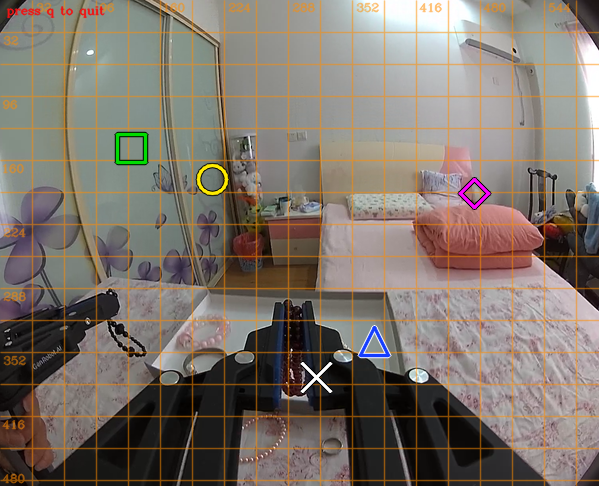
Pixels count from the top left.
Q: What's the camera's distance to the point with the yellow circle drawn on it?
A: 75.9 in
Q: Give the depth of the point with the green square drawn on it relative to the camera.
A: 40.4 in
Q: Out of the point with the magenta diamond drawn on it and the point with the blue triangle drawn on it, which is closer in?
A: The point with the blue triangle drawn on it
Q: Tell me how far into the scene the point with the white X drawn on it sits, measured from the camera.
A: 2.8 in
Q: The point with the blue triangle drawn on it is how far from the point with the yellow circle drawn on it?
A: 76.4 in
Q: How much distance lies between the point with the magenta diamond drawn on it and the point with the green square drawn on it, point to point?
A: 109.1 in
